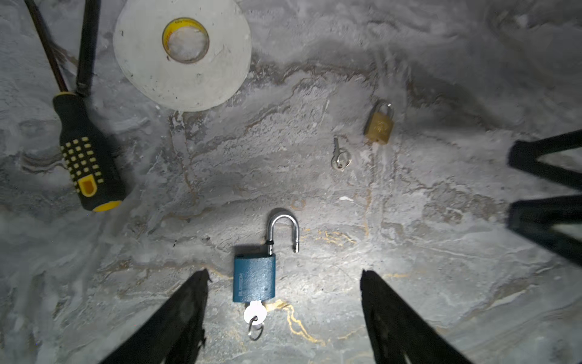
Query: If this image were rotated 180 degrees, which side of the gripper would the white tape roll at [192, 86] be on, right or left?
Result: right
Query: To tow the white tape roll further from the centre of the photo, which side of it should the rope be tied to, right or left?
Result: left
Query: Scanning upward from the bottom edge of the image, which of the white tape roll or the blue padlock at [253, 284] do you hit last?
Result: the white tape roll
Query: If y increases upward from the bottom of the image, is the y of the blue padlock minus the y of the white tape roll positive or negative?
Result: negative
